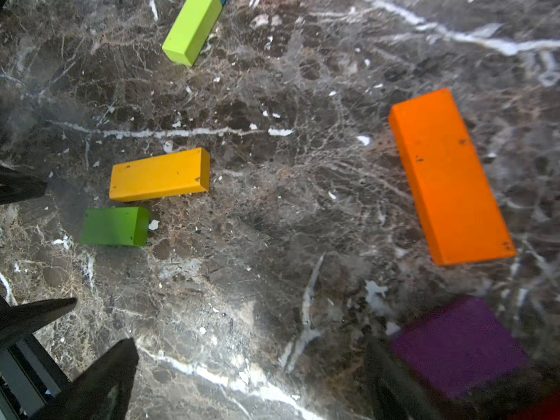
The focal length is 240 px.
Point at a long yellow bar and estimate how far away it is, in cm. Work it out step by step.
Pixel: (175, 174)
Opposite edges: (157, 156), (162, 196)
Size in the image = sqrt((162 - 157)^2 + (196 - 156)^2) = 40 px
Actual size ≈ 3.2 cm
Depth = focal length * actual size / size in the image = 240 * 3.2 / 40 = 19.2 cm
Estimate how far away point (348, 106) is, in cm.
16.3
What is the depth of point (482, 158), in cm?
13.2
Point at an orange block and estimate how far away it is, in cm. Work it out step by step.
Pixel: (467, 235)
Opposite edges: (420, 97), (476, 261)
Size in the image = sqrt((476 - 420)^2 + (261 - 97)^2) = 173 px
Actual size ≈ 8.8 cm
Depth = focal length * actual size / size in the image = 240 * 8.8 / 173 = 12.2 cm
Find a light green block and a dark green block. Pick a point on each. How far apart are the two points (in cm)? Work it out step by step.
Light green block: pixel (196, 19), depth ≈ 20.9 cm
Dark green block: pixel (112, 226), depth ≈ 19.6 cm
Offset across the image ≈ 18.4 cm
Depth offset = 20.9 - 19.6 = 1.3 cm
Total distance = sqrt(offset across the image^2 + depth offset^2) = sqrt(18.4^2 + 1.3^2) = 18.4 cm
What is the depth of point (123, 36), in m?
0.27
